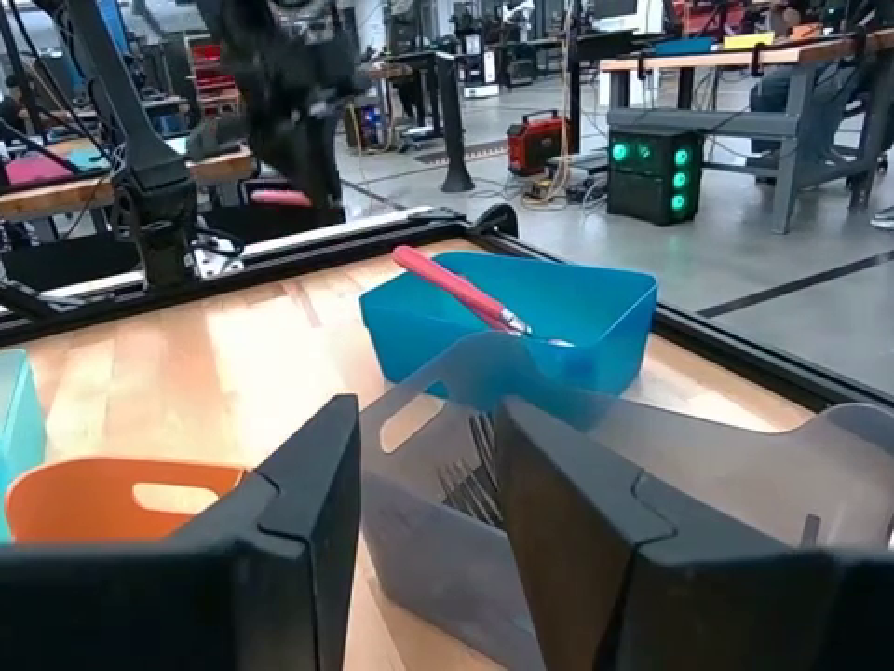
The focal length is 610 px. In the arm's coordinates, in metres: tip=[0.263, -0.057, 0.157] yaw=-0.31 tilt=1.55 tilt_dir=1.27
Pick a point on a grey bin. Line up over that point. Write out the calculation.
Grey bin: pixel (723, 470)
Spot straight below the gripper: below the picture
Offset right in the picture: about 0.136 m
Offset up in the picture: about 0.138 m
Picture right, in the arm's axes = (cos(yaw), sin(yaw)) = (cos(-0.31), sin(-0.31)) = (0.952, -0.305)
Picture up, in the arm's axes = (-sin(yaw), cos(yaw)) = (0.305, 0.952)
Move = offset right * picture right + offset up * picture up = 0.136 * (0.952, -0.305) + 0.138 * (0.305, 0.952) = (0.172, 0.090) m
Goal = tip + move = (0.263, -0.057) + (0.172, 0.090) = (0.435, 0.033) m
Length of the move = sqrt(0.172^2 + 0.090^2) = 0.194 m
Already lined up (within 0.02 m)? 0.194 >= 0.02, so no
